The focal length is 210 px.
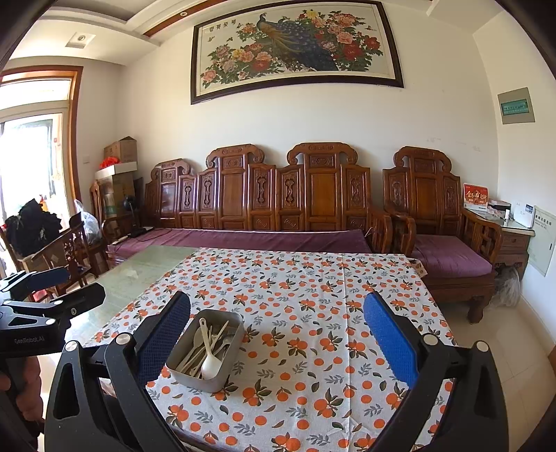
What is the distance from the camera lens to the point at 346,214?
1.47m

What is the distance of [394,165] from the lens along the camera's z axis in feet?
4.50

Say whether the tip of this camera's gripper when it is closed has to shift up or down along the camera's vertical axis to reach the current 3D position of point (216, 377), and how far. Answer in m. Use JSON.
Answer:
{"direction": "down", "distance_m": 0.224}

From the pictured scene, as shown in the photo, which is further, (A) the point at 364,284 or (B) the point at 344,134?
(B) the point at 344,134

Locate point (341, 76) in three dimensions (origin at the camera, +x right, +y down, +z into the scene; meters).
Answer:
(0.488, -1.198, 1.243)

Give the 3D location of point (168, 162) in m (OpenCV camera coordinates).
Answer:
(-1.042, -0.690, 1.794)

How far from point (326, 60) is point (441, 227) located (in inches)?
61.02

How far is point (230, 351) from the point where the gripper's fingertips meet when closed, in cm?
35.0

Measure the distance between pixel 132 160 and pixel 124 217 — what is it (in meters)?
0.68

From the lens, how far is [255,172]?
161.2 cm

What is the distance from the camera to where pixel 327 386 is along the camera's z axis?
0.33 meters

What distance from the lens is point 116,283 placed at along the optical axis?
71.0 centimetres

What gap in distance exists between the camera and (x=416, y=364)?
0.187 ft

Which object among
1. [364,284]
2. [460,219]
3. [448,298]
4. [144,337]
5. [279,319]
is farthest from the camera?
[460,219]

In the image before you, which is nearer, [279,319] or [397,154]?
[279,319]

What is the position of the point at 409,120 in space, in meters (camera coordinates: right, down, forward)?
(1.012, -0.871, 1.233)

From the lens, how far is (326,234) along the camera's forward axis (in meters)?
1.44

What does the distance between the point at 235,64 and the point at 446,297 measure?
2.25 m

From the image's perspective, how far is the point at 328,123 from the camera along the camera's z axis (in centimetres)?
141.7

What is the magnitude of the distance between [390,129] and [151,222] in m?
2.32

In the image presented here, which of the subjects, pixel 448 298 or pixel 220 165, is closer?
pixel 448 298

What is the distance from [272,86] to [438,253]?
5.392 feet

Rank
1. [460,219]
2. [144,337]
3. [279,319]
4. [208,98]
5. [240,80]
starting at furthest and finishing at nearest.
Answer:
[208,98] > [240,80] > [460,219] > [279,319] > [144,337]

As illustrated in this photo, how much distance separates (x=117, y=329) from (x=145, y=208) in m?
1.82

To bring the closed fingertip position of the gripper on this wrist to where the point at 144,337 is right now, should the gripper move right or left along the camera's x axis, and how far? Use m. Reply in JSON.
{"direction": "left", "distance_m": 0.058}

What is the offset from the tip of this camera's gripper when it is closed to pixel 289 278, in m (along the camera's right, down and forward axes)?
(0.045, 0.118, 0.615)

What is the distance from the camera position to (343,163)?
1443 millimetres
